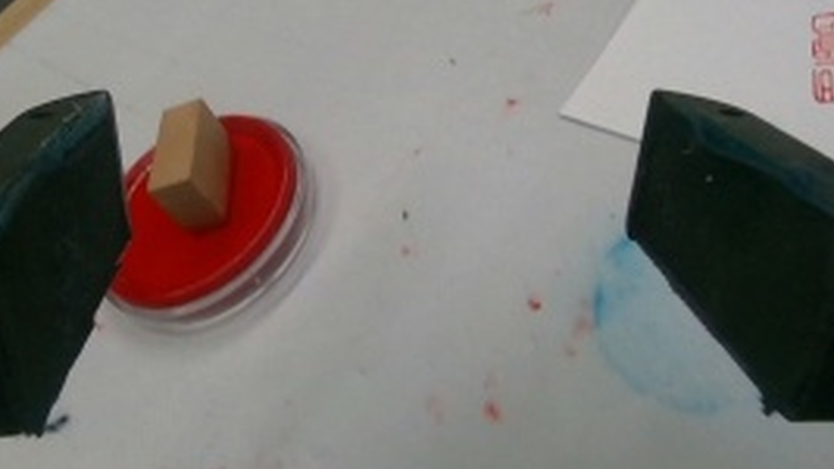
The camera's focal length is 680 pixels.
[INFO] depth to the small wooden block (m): 0.20
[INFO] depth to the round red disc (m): 0.21
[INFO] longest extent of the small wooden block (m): 0.04
